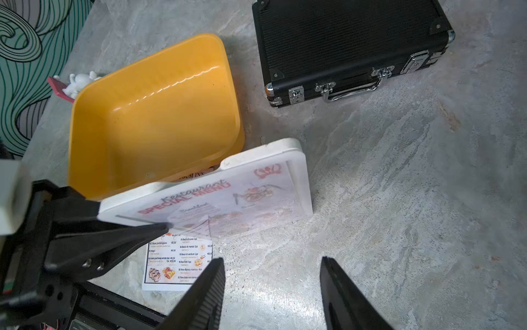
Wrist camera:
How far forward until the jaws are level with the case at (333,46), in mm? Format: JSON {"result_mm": 300}
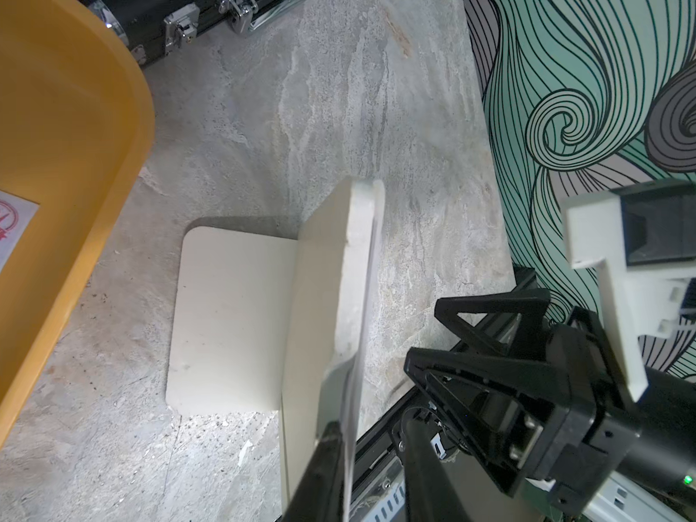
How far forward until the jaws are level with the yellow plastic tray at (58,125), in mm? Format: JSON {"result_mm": 154}
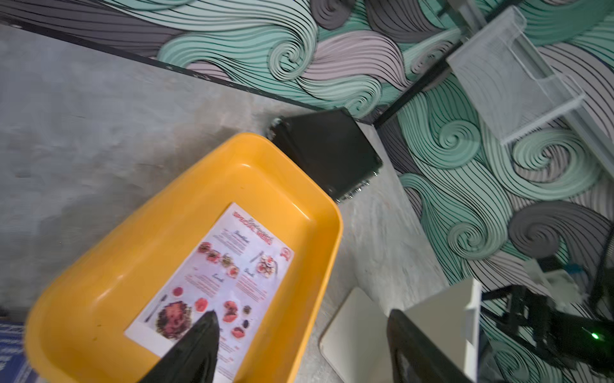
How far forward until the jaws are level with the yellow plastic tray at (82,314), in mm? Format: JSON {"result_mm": 88}
